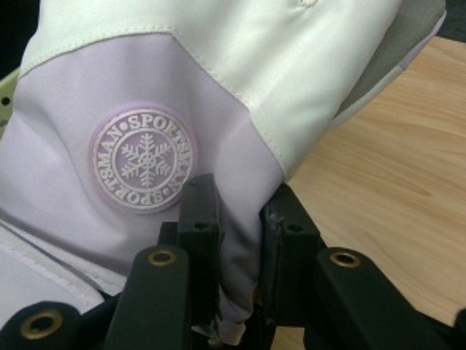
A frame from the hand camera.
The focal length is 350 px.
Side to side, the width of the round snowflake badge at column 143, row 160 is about 1.0 inches.
